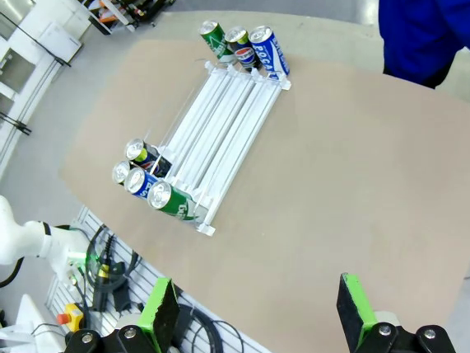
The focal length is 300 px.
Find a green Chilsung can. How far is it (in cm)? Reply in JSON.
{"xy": [165, 199], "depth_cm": 49.4}
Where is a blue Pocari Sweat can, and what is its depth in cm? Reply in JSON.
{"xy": [262, 38], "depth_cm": 56.2}
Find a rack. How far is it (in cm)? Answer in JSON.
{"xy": [207, 143], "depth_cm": 67.5}
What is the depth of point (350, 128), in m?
0.572
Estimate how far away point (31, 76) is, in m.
2.857
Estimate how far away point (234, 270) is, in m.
0.565
